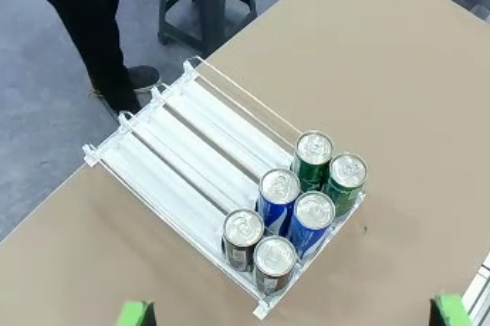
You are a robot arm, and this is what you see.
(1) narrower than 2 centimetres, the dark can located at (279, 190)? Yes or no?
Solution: No
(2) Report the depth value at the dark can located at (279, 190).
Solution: 64.2 centimetres from the camera.
